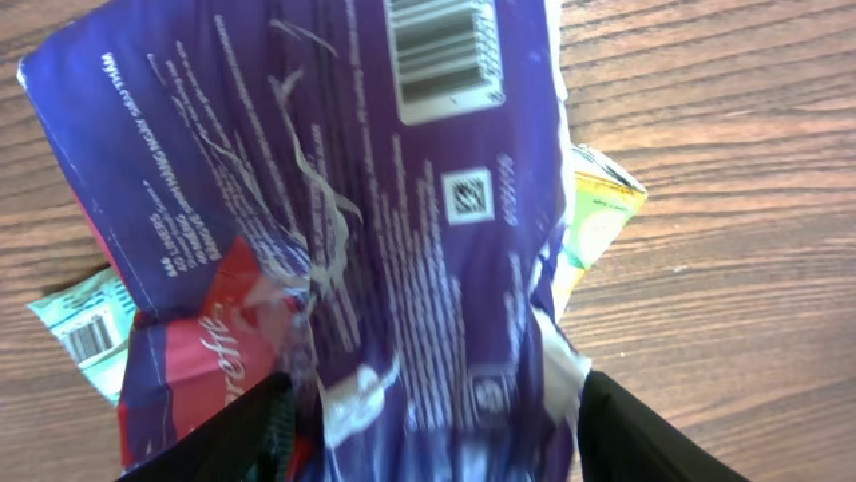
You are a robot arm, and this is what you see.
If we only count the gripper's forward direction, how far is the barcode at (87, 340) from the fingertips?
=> The barcode at (87, 340): 5.6 cm.
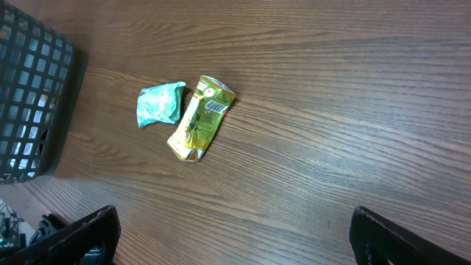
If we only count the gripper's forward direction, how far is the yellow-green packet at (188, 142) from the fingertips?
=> The yellow-green packet at (188, 142): 25.6 cm.
